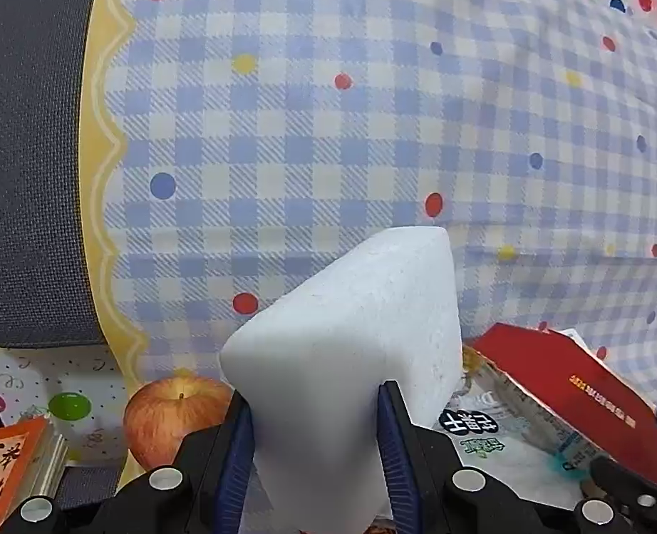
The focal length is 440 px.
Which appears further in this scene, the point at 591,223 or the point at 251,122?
the point at 591,223

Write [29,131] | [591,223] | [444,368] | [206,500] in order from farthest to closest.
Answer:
[591,223] > [29,131] > [444,368] > [206,500]

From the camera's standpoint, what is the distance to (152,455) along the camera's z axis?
226 mm

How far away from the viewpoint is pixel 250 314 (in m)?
0.262

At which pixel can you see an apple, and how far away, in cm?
[172, 418], 23.3 cm

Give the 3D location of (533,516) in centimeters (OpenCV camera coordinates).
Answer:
(3.7, 4.4, 6.4)

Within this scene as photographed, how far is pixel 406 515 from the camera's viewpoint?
7.4 cm

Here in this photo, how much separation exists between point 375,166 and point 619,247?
0.235 m

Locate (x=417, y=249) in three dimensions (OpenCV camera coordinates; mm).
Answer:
(30, -6, 149)

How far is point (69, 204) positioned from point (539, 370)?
0.932 ft

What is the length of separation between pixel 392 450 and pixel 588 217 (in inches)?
11.39

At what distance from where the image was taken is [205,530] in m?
0.063

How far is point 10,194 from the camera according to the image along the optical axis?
8.23 inches

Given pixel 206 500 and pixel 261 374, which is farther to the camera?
pixel 261 374

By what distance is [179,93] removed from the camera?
0.220 m

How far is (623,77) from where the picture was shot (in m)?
0.287

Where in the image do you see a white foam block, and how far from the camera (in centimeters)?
(353, 342), 10.7 centimeters

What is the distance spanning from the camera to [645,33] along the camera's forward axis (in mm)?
299

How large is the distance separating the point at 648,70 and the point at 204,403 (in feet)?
1.493
